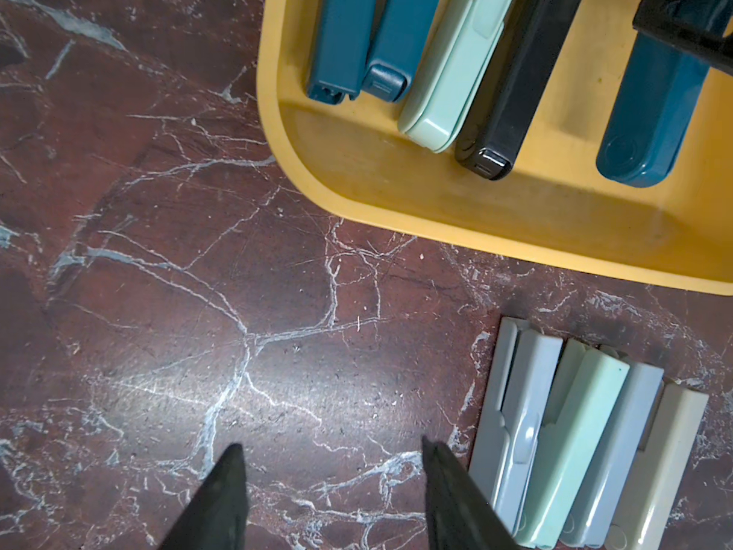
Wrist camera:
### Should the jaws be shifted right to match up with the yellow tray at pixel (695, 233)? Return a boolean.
true

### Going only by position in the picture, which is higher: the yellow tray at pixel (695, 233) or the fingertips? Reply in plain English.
In the picture, the yellow tray at pixel (695, 233) appears higher than the fingertips.

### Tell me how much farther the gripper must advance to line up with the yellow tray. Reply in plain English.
About 20.9 centimetres.

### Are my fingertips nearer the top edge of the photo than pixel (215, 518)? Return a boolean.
True.

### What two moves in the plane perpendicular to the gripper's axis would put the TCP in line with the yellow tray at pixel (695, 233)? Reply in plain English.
Move the gripper 27.2 centimetres to the right and 5.2 centimetres down.

